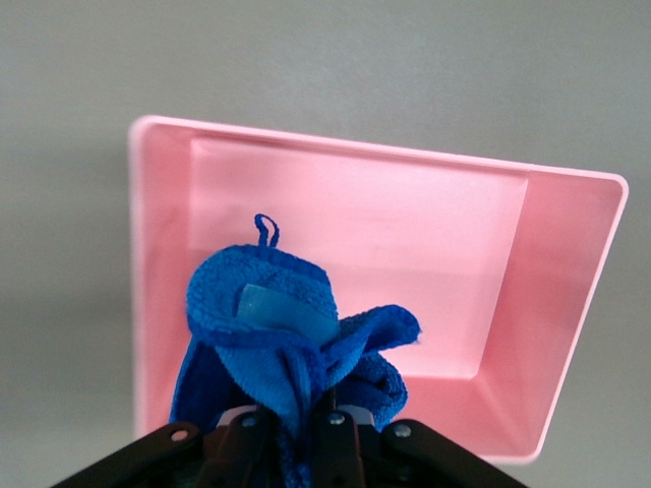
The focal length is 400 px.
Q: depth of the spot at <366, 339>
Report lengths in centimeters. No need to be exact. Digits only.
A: 17
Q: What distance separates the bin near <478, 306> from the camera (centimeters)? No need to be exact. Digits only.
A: 39
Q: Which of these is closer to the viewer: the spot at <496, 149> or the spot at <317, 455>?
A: spot at <317, 455>
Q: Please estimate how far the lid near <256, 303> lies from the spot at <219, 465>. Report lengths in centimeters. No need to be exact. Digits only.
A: Not visible.
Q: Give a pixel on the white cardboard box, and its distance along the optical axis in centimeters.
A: Can't see any white cardboard box.
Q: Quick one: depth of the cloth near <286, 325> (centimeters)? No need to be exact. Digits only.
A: 14
